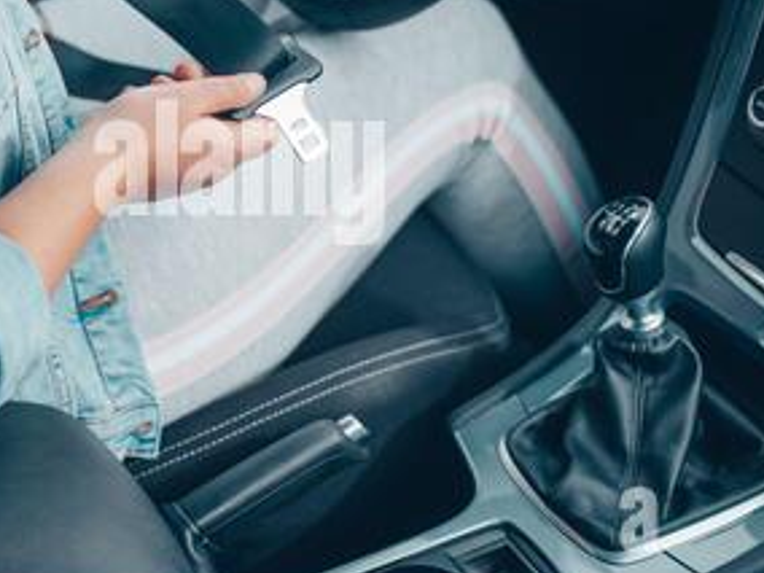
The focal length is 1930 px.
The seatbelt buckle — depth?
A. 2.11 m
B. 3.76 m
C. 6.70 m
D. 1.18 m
D. 1.18 m
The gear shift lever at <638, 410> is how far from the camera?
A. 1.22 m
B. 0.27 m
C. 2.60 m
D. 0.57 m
A. 1.22 m
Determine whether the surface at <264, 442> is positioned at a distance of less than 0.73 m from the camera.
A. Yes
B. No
B. No
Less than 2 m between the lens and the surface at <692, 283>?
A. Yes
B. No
A. Yes
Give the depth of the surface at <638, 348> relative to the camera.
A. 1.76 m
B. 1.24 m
B. 1.24 m
